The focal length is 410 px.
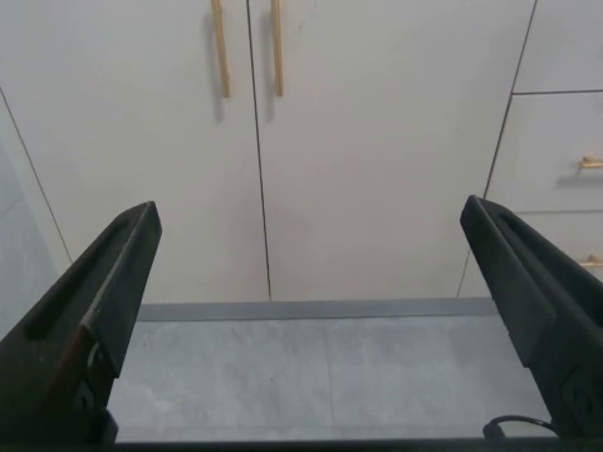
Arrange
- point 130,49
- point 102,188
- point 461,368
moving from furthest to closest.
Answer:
point 461,368, point 102,188, point 130,49

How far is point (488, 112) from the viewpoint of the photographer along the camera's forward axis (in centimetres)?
67.2

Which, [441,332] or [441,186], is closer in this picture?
[441,186]

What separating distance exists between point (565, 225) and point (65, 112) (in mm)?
929

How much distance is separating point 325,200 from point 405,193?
14.4 cm

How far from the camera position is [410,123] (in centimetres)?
67.5

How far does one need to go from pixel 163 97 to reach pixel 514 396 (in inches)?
34.57

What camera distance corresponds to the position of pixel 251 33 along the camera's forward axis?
0.58m

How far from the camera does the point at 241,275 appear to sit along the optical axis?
0.85 metres

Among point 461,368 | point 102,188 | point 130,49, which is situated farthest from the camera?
point 461,368

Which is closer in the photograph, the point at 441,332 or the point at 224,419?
the point at 224,419

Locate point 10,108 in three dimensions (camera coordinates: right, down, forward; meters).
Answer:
(-0.460, -0.186, 0.616)

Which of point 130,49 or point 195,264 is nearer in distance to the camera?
point 130,49

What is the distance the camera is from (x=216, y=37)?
1.851 feet

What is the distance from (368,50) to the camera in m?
0.60

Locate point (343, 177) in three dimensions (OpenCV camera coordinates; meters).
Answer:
(0.071, -0.085, 0.727)

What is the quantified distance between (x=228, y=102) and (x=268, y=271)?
14.26 inches

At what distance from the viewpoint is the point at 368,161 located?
710mm

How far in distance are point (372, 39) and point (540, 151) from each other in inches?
14.26

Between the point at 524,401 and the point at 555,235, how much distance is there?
1.117 feet

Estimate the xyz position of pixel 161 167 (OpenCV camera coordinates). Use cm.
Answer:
(-24.4, -10.1, 69.3)

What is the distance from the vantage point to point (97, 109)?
627 mm

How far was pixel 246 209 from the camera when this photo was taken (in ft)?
2.47
